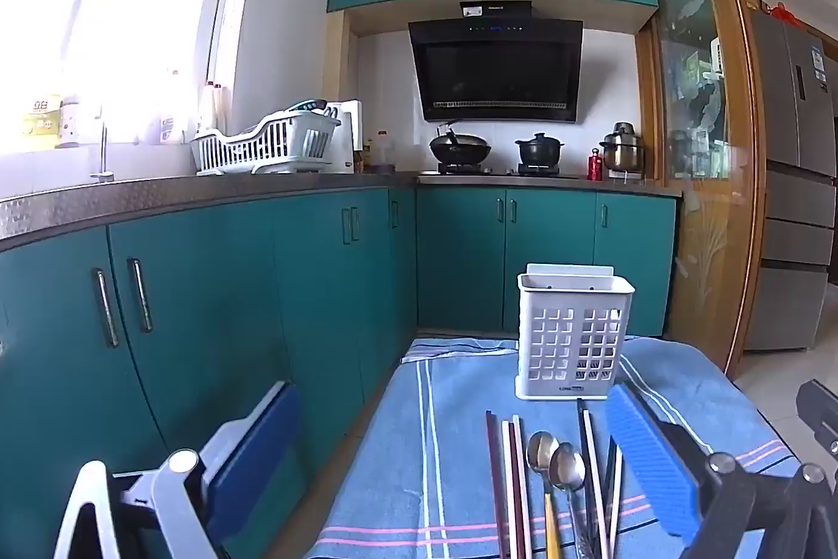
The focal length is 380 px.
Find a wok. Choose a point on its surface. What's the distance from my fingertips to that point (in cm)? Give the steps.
Where the fingertips would meet: pixel (452, 373), depth ≈ 13.1 cm
Wok: pixel (460, 148), depth ≈ 180.6 cm
Forward = object depth - fingertip depth = 180.6 - 13.1 = 167.5 cm
Right of the fingertips ≈ 3.9 cm
Down from the fingertips ≈ -67.3 cm
Straight-line distance = √(forward² + right² + down²) = √(167.5² + 3.9² + (-67.3)²) = 180.6 cm
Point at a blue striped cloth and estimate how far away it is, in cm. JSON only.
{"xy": [390, 491], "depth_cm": 32.0}
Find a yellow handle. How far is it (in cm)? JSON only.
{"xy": [554, 537], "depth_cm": 25.4}
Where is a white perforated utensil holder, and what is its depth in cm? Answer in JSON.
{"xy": [574, 343], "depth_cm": 45.4}
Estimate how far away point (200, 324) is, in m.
0.487
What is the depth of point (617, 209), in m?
1.621
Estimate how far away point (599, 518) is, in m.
0.267
